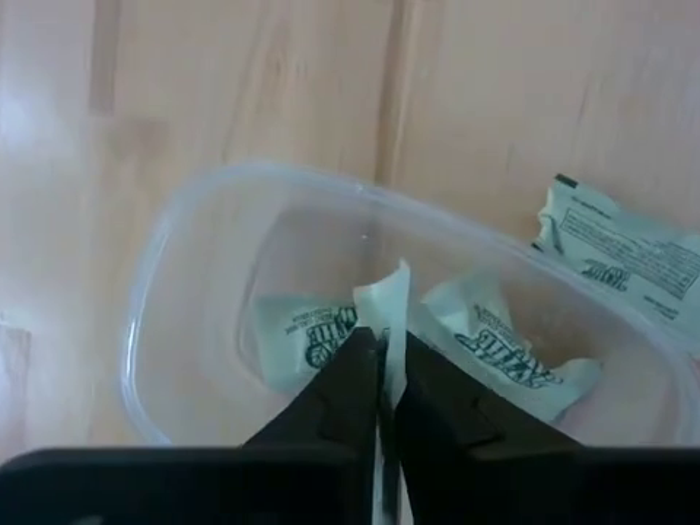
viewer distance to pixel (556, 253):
145 mm
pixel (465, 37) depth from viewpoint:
147 mm
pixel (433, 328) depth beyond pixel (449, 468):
86 mm
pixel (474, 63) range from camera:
148 mm
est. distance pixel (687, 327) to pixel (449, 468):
116 mm
